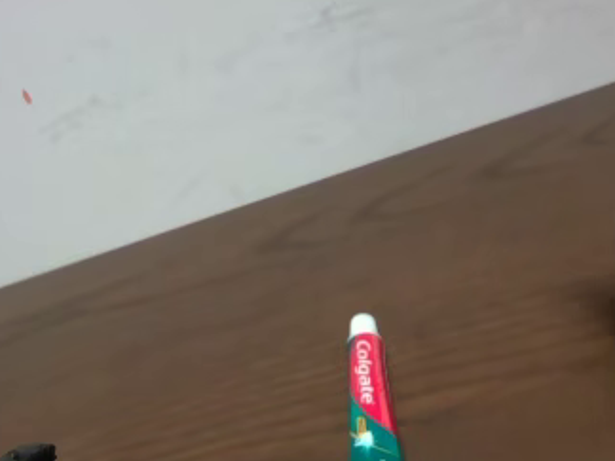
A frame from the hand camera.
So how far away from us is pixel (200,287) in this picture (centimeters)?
51.8cm
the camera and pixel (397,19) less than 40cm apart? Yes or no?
No
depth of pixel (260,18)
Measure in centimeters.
55.4cm
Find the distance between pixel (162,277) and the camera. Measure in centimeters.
55.8cm
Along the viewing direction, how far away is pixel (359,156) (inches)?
24.4in
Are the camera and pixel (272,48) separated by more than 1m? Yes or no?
No
